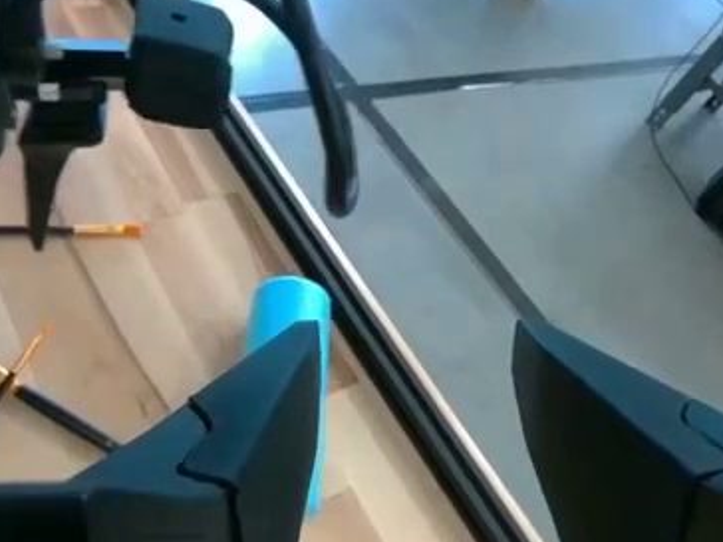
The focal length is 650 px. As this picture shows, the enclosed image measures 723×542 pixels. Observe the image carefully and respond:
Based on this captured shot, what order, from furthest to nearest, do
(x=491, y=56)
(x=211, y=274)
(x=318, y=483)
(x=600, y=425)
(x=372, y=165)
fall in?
(x=491, y=56)
(x=372, y=165)
(x=211, y=274)
(x=318, y=483)
(x=600, y=425)

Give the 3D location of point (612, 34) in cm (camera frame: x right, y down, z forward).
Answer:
(126.4, -118.9, 317.3)

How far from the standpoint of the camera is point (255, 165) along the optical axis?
0.495 meters

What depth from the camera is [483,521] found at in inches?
15.32

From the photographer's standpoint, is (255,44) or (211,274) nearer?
(211,274)

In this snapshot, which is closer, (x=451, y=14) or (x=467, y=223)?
(x=467, y=223)

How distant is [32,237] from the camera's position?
0.289 m

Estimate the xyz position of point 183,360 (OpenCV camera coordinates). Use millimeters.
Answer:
(-106, 53, 391)

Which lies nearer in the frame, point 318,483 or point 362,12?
point 318,483

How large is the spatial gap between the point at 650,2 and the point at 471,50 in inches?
69.83

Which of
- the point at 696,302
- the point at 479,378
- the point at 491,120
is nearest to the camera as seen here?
the point at 479,378

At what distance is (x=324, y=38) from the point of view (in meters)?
2.234

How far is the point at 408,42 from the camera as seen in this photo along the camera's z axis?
2421 millimetres

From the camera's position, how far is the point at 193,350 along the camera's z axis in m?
0.398

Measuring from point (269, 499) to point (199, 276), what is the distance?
37.2 cm

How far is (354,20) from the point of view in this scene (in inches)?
93.69

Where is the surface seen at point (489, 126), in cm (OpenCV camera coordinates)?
(45.5, -51.6, 227.1)

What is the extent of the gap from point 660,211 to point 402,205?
3.579ft

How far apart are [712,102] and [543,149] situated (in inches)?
50.77

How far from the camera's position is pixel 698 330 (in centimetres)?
199.4

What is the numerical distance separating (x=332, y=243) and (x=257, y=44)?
70.35 inches

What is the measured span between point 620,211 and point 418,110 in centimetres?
79.3

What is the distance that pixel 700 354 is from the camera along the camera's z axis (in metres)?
1.931
